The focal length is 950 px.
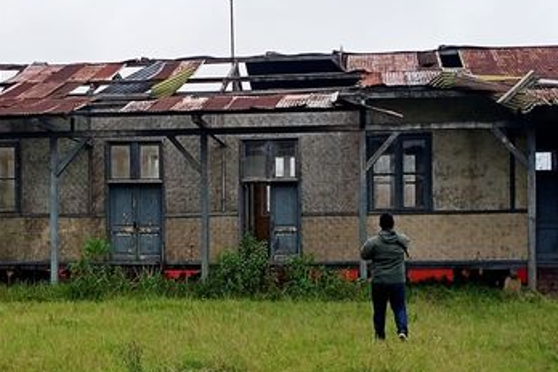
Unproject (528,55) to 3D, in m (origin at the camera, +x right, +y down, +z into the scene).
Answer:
(4.99, -2.61, 19.63)

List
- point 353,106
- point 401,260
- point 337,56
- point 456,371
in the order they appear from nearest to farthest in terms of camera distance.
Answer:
point 456,371, point 401,260, point 353,106, point 337,56

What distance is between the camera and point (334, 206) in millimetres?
17653

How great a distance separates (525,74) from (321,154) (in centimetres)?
391

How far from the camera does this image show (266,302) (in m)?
14.5

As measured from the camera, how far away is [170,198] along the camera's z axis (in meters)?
18.0

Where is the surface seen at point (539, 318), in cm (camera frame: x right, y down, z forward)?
(339, 173, 1260)

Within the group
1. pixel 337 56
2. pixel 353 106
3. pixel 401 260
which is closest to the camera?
pixel 401 260

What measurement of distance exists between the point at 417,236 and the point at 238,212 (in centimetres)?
333

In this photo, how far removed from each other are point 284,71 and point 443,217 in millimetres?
4816

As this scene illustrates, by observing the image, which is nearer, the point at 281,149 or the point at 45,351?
the point at 45,351

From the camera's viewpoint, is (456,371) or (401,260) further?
(401,260)

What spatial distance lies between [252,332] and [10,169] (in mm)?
8900

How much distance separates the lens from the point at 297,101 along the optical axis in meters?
15.6

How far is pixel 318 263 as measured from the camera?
1735cm

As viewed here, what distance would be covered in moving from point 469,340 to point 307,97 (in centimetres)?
653

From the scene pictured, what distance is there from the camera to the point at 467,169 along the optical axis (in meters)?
17.2

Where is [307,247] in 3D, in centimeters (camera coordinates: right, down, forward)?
(51, 115, 1764)

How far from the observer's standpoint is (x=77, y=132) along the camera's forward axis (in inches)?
675

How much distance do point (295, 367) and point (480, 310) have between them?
566cm

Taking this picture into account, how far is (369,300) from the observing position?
14762 millimetres

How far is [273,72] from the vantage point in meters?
19.9

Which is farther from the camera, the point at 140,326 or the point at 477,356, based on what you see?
the point at 140,326
